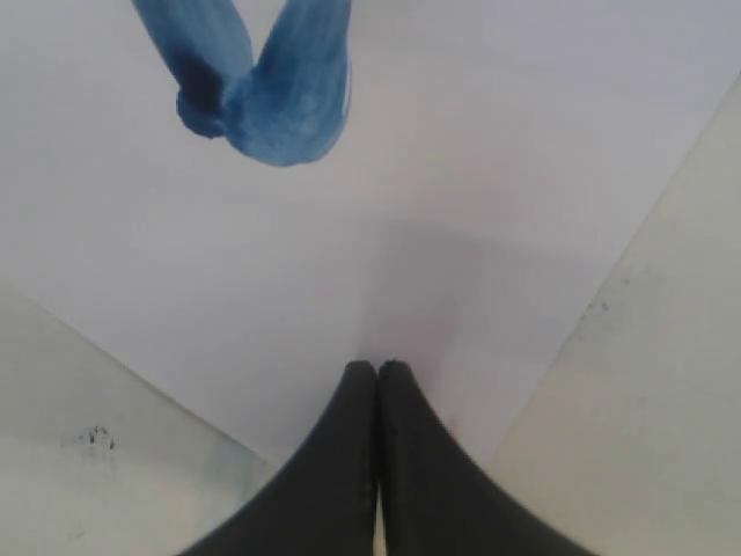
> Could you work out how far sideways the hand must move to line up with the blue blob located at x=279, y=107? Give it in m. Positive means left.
0.023
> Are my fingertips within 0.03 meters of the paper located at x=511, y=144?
No
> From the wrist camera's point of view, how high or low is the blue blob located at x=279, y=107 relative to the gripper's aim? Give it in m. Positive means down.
-0.057
